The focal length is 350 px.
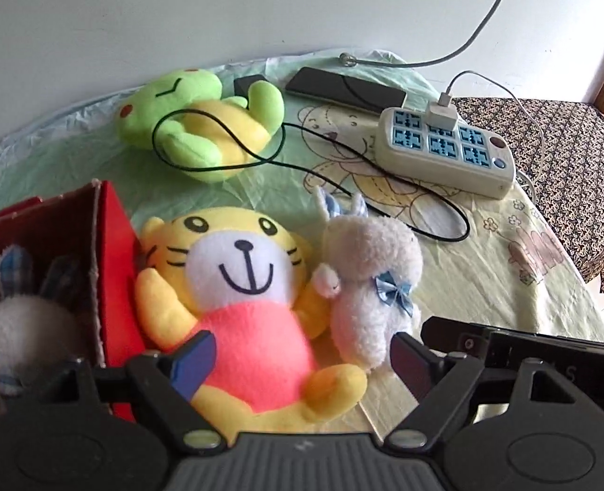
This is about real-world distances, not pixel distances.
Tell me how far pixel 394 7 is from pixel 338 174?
39.4 centimetres

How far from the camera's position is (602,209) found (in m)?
0.56

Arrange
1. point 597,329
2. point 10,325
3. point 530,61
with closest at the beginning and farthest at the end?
point 10,325 → point 597,329 → point 530,61

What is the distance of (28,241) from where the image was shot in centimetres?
19.0

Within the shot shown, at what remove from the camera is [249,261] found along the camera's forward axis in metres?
0.22

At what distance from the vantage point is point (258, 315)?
0.21 metres

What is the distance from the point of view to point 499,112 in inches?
28.25

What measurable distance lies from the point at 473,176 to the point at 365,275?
20.8 cm

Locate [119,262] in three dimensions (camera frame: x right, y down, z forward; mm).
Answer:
(-104, 9, 180)

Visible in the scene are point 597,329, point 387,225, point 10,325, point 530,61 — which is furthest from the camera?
point 530,61

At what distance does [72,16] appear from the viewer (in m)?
0.35

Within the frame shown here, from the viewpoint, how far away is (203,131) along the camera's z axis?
322 mm

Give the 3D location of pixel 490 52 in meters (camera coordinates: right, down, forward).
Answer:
(0.433, -0.449, 0.635)

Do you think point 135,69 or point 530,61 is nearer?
point 135,69

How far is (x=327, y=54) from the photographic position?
52.7cm

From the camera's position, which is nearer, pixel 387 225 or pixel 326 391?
pixel 326 391

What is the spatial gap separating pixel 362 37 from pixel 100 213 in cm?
56.4

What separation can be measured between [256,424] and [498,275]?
268mm

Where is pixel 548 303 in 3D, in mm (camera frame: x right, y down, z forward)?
(250, 58, 289)

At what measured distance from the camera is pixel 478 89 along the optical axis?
725 mm

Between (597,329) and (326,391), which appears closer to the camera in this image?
(326,391)

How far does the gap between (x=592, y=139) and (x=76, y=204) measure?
3.795 ft

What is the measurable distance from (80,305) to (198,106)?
22.9 centimetres
